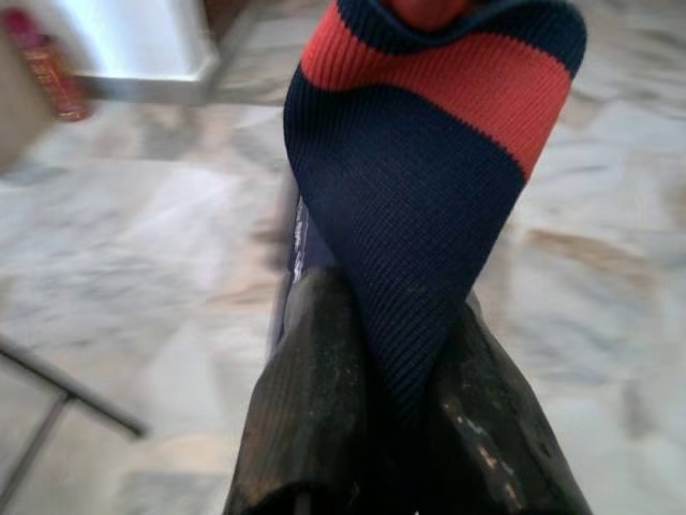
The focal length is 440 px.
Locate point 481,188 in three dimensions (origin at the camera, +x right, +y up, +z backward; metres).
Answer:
(0.018, 0.010, -0.060)

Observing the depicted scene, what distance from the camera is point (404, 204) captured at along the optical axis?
0.201ft

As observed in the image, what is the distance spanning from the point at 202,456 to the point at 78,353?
1.064 feet

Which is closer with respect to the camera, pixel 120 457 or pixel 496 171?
pixel 496 171

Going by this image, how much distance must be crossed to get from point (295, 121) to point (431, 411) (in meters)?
0.050

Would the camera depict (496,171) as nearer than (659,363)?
Yes

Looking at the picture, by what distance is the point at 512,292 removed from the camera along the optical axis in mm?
942

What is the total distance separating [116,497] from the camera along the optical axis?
75.9 cm

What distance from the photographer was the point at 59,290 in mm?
950

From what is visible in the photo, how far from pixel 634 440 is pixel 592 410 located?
0.260 ft

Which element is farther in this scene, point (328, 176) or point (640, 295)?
point (640, 295)

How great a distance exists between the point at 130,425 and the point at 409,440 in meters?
0.850

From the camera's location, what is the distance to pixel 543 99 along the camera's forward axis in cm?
6.4

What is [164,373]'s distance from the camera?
0.842 metres

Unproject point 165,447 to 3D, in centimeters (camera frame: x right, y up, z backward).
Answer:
(-32.4, -33.6, -78.7)

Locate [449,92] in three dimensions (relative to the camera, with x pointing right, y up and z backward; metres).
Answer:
(0.015, 0.024, -0.064)

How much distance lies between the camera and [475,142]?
61mm

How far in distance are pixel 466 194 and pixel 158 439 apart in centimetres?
87.9

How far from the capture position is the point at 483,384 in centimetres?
5.4

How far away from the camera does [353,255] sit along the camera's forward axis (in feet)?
0.228
